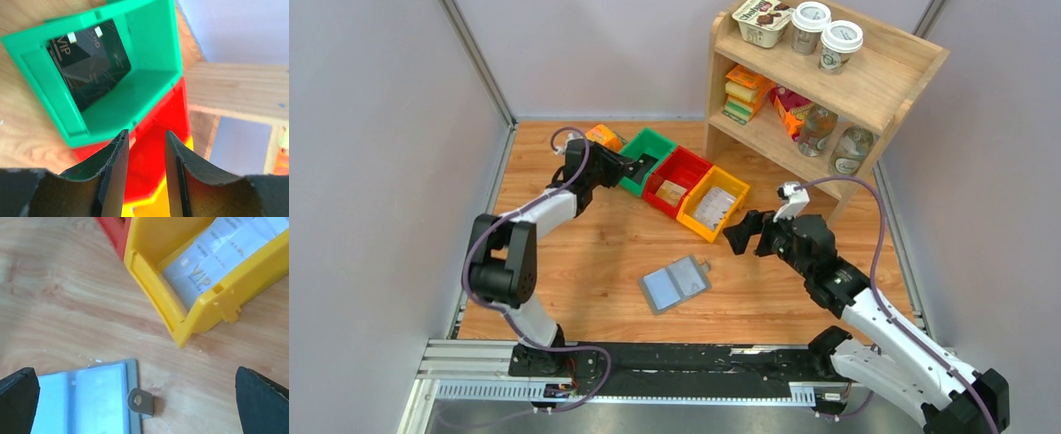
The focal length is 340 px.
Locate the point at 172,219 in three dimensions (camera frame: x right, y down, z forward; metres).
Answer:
(0.027, -0.104, 0.334)

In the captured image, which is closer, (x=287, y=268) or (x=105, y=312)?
(x=287, y=268)

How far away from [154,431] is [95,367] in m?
0.098

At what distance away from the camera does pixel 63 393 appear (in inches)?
14.49

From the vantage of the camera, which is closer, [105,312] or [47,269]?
[105,312]

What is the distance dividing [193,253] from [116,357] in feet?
0.452

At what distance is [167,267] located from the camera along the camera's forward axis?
1.214 ft

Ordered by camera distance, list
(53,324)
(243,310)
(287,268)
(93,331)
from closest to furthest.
1. (287,268)
2. (243,310)
3. (93,331)
4. (53,324)

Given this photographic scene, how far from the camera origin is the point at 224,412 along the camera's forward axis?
30.5 centimetres

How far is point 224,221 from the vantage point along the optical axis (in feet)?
1.147

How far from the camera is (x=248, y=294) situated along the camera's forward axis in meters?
0.308

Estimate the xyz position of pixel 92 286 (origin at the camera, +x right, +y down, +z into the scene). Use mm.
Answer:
(-65, -48, 414)

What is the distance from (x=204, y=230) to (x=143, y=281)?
8.6 cm

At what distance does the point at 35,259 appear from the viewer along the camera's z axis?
470 millimetres

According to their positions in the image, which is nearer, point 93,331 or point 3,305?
point 93,331

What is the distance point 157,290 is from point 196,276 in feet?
0.173

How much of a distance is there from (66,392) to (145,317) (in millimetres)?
121

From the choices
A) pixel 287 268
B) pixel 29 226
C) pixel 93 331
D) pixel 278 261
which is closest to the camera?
pixel 278 261

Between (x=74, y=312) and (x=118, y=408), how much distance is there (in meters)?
0.138

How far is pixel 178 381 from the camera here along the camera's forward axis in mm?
332

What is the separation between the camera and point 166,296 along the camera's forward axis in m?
0.316

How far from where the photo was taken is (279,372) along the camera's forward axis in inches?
11.74

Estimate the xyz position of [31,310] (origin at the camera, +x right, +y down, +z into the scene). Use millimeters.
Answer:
(-150, -21, 442)
